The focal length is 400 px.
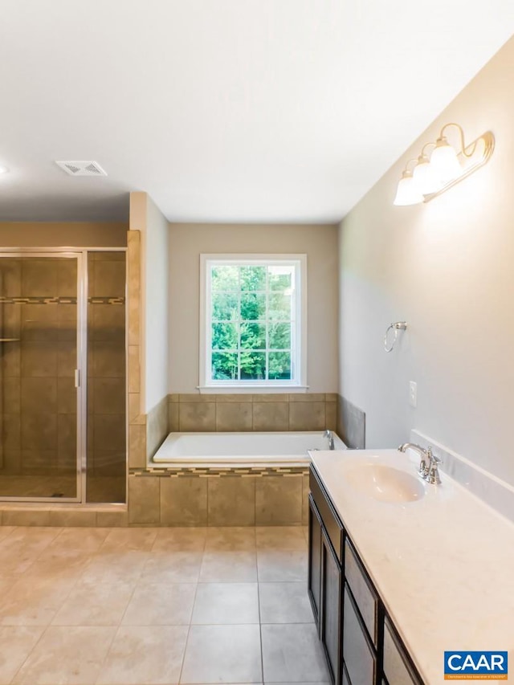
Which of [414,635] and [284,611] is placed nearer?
[414,635]

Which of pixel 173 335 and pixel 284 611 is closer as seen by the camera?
pixel 284 611

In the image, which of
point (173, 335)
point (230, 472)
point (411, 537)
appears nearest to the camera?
point (411, 537)

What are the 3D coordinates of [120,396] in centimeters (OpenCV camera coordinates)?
(-106, 42, 306)

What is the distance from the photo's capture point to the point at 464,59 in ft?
4.82

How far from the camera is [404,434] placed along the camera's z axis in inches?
87.4

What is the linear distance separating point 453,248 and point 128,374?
2.25 m

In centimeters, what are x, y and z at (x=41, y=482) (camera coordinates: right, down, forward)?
(-177, 115, 325)

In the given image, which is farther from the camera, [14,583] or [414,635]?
[14,583]

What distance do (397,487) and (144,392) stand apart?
1.89 metres

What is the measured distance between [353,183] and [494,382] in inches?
69.6

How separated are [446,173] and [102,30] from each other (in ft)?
4.43

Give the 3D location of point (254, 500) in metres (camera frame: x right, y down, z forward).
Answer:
(-0.01, 1.17, 2.91)

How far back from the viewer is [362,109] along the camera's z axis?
1.81 metres

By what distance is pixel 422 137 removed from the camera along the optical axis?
6.58 ft

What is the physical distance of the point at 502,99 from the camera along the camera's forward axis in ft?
4.61

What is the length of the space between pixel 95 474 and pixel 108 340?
1047 mm

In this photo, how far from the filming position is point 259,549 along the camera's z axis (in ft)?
8.53

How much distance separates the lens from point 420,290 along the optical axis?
204 cm

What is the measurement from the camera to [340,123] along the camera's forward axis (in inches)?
75.8

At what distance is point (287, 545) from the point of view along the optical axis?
265 cm

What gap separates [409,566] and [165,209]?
3.05 metres

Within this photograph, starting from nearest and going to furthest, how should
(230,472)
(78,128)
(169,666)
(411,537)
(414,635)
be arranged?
1. (414,635)
2. (411,537)
3. (169,666)
4. (78,128)
5. (230,472)
